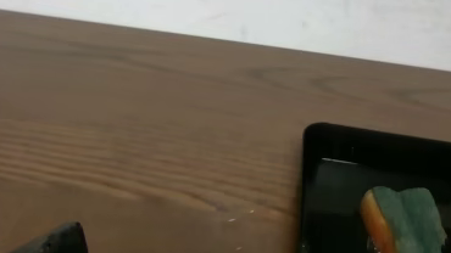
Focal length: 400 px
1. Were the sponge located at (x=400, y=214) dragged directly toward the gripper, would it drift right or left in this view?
Left.
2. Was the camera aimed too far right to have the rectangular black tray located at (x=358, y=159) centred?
No.
